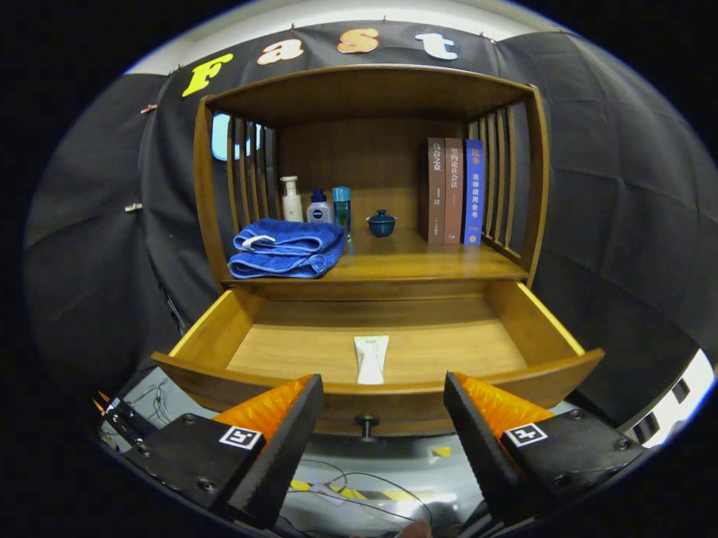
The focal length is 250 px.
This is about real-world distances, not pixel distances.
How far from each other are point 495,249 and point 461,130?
40.5 cm

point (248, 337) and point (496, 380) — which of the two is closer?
point (496, 380)

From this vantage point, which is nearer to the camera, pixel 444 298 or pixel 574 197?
pixel 444 298

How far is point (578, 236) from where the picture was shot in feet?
2.02

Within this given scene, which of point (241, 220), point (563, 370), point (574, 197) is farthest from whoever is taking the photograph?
point (574, 197)

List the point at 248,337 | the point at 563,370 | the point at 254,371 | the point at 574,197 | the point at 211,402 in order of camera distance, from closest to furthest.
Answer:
the point at 563,370 < the point at 211,402 < the point at 254,371 < the point at 248,337 < the point at 574,197

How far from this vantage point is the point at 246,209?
48.3 centimetres

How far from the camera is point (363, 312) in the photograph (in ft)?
1.55

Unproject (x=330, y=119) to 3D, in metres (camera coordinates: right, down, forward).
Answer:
(-0.089, -0.462, 0.552)

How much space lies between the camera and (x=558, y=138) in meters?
0.57

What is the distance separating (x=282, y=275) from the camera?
1.263 feet

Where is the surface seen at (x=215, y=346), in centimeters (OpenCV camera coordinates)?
(-22.8, 13.5, 32.2)

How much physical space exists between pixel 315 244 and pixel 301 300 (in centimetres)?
17.6

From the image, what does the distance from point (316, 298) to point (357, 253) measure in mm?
140

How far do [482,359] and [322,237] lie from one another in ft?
1.12

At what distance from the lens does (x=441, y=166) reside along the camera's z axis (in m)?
0.45

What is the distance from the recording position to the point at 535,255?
32.1 cm

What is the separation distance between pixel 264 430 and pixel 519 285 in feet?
1.32

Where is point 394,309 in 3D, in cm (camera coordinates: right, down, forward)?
(7.0, 9.2, 47.5)

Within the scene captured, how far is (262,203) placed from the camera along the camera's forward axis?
0.56 m

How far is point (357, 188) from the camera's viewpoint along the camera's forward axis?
647 mm

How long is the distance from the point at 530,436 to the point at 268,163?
734 mm
